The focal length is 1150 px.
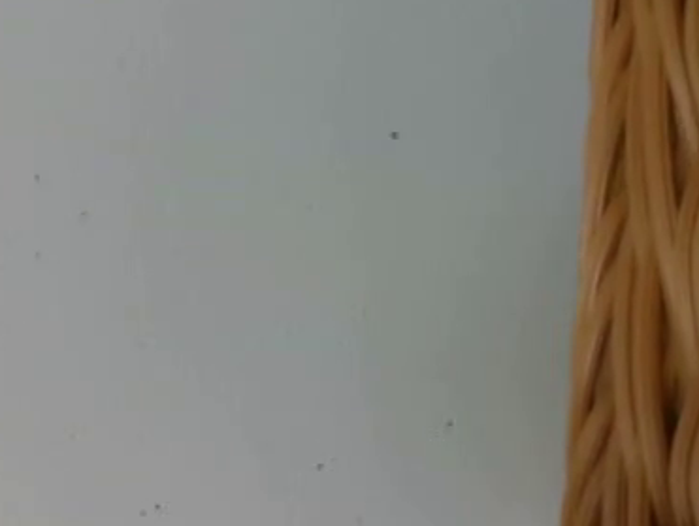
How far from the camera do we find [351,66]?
0.710 ft

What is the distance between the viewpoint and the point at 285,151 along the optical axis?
0.214 meters

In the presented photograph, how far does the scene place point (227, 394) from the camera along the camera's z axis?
0.212m

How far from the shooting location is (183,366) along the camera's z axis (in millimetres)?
209

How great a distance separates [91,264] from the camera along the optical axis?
203mm

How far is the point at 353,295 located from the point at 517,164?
1.61 inches

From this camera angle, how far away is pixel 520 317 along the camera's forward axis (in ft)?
0.743

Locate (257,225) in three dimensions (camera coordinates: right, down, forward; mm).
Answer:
(-17, -7, 213)

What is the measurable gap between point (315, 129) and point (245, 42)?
0.020m

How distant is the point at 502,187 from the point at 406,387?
0.043 m

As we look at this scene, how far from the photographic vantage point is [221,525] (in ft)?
0.696

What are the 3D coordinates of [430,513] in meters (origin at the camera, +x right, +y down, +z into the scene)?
(0.016, 0.049, 0.224)

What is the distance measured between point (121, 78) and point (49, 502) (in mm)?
75

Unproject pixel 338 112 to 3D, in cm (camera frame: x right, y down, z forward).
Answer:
(-0.2, -2.8, 21.6)

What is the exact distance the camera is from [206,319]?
0.691 feet

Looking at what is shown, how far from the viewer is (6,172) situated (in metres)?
0.198

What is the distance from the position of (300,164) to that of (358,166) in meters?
0.011
